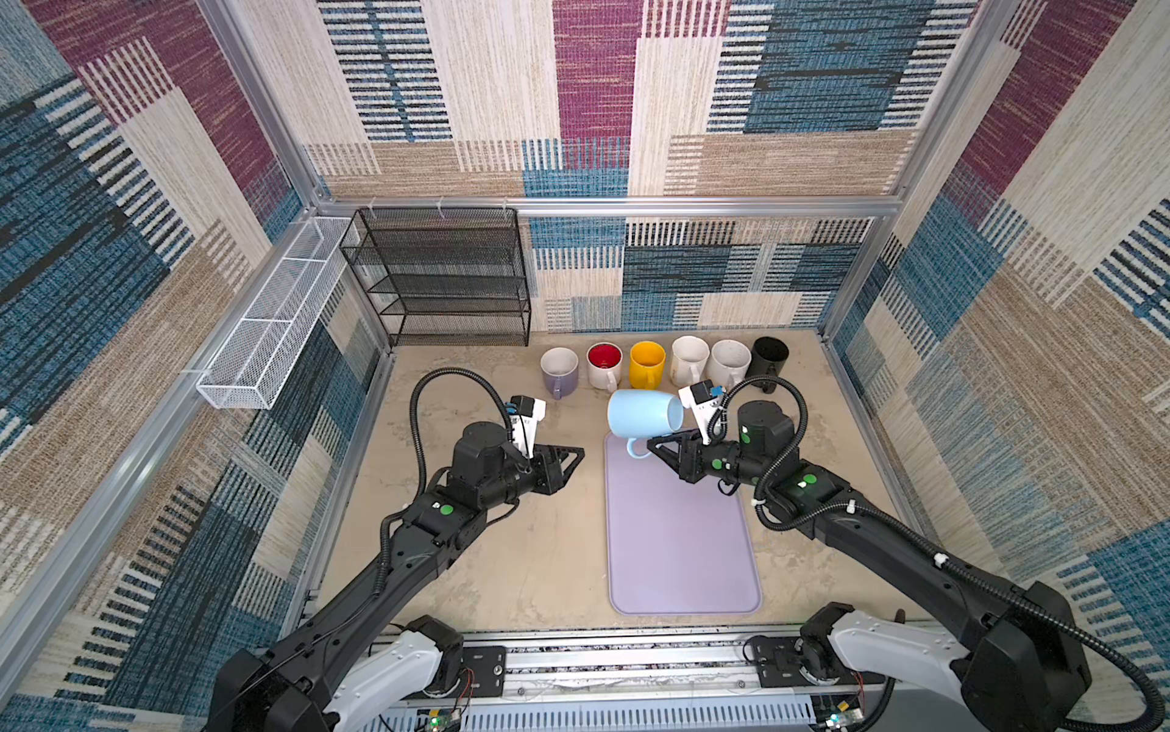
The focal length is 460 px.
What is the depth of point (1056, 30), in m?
0.647
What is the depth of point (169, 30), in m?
0.641
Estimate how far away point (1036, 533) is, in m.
0.695
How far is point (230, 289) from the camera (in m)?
0.744
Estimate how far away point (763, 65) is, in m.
0.783
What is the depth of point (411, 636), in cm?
63.8
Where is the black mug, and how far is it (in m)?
(769, 353), 1.070 m
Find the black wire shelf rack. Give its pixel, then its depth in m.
(435, 277), 1.124 m
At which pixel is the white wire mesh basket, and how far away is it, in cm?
(250, 371), 71.3 cm
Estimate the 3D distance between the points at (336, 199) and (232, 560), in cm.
69.0
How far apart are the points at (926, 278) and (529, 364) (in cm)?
86.8
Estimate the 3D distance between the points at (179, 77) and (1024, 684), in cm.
119.7
